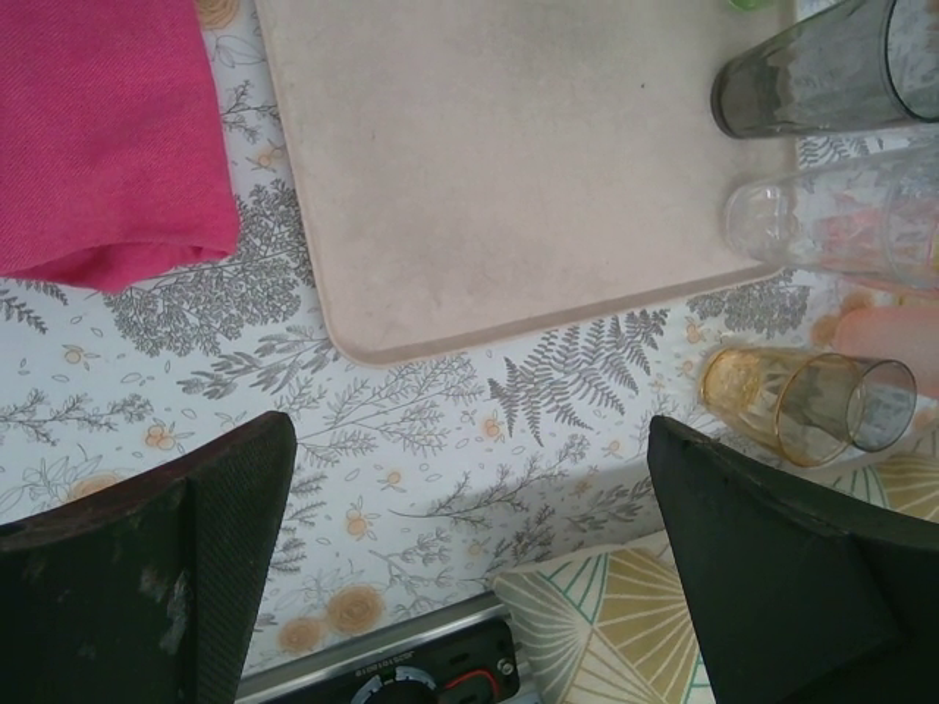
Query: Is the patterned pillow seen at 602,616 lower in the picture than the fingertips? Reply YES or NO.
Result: YES
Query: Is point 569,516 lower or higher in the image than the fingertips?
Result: lower
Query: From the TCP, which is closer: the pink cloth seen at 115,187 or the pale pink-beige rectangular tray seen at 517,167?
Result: pink cloth
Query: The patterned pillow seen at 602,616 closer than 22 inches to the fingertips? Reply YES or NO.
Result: YES
